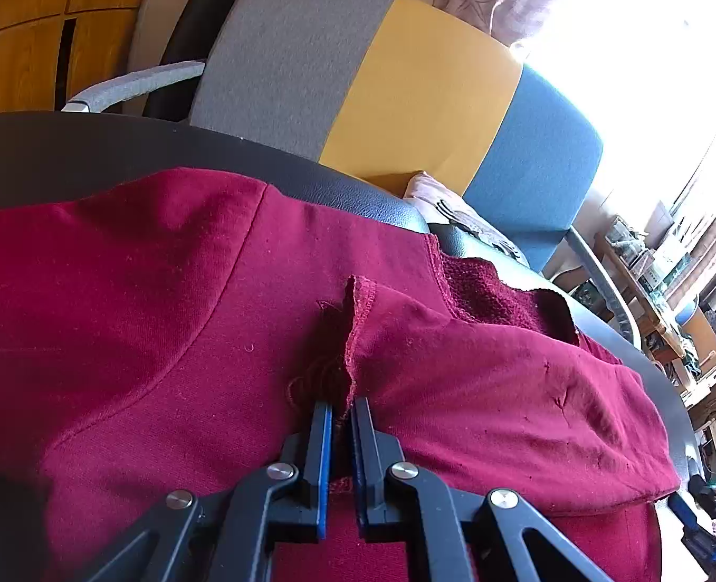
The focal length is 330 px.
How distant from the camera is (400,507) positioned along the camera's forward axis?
0.068 meters

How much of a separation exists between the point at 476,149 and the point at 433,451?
0.798 m

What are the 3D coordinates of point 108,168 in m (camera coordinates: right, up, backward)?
(-0.192, 0.103, -0.185)

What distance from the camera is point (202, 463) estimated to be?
0.267ft

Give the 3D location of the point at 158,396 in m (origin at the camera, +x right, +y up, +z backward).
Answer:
(-0.066, -0.034, -0.089)

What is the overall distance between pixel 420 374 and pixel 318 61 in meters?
0.774

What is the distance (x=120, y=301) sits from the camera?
0.328ft

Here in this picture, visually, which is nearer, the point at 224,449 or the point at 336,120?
the point at 224,449

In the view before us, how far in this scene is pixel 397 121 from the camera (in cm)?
71.0

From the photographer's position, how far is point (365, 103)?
2.254 feet

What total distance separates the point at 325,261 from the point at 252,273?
4.3 cm

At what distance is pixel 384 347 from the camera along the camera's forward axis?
146 millimetres

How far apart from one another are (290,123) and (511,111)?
1.842 ft

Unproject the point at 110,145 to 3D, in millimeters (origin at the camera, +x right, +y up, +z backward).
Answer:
(-216, 138, -206)

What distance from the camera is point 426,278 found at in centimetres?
20.4

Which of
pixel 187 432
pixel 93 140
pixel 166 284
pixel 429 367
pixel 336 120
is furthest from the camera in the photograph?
pixel 336 120

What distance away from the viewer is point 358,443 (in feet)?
0.308

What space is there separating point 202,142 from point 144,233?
185 millimetres

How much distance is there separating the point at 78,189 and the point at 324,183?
0.206 metres

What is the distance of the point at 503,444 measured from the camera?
0.149m

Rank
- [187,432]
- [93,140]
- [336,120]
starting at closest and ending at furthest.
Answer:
[187,432] < [93,140] < [336,120]

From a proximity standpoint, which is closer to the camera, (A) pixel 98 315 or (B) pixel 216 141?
(A) pixel 98 315

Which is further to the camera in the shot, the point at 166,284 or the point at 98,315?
the point at 166,284
